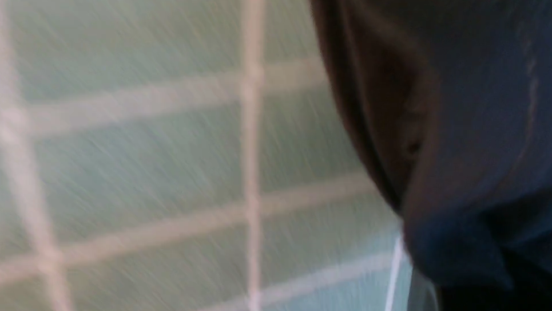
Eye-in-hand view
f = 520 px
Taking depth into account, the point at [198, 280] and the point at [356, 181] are 4.9cm apart.
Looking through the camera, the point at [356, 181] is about 13.9cm away.
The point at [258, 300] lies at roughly 15.0cm from the camera.
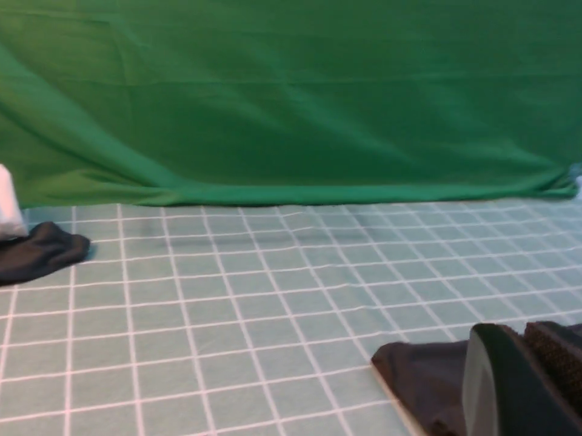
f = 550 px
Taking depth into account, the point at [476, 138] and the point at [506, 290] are 27.9cm apart.
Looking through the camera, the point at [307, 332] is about 49.7cm away.
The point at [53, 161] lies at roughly 64.8cm from the camera.
